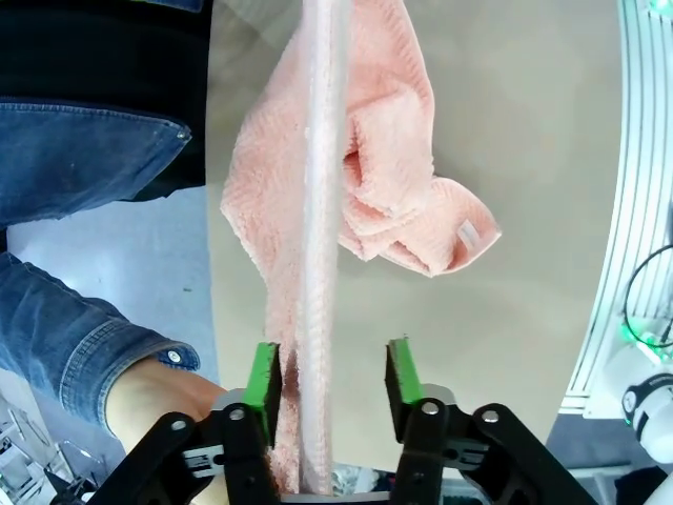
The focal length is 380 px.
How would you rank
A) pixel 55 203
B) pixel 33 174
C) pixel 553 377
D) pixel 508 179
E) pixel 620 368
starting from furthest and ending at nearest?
1. pixel 620 368
2. pixel 553 377
3. pixel 508 179
4. pixel 55 203
5. pixel 33 174

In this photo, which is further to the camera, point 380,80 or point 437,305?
point 437,305

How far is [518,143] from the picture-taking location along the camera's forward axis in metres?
0.438

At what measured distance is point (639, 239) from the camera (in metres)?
0.541

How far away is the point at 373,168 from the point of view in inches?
14.60

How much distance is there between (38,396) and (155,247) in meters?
2.238

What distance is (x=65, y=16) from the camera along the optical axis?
0.261 metres

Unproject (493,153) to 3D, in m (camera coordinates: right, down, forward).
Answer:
(0.203, -0.135, 0.450)

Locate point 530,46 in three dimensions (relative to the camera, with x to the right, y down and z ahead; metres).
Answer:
(0.253, -0.275, 0.397)

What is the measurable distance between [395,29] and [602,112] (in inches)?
11.68

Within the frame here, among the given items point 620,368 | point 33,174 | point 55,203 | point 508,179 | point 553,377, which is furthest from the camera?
point 620,368

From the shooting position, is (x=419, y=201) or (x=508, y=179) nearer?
(x=419, y=201)

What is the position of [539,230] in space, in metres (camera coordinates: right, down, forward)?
(0.274, -0.037, 0.462)

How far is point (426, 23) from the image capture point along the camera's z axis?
42.2 centimetres

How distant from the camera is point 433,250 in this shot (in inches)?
18.28

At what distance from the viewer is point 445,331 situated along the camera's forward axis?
1.744 ft

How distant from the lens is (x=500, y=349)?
519 millimetres

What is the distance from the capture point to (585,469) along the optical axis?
1537mm

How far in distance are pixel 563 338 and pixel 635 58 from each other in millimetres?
511

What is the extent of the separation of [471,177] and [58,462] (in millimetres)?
4246

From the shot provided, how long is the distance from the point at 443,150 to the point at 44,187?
47.8 cm

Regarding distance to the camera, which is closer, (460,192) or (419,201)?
(419,201)

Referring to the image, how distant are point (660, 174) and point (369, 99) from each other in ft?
1.842
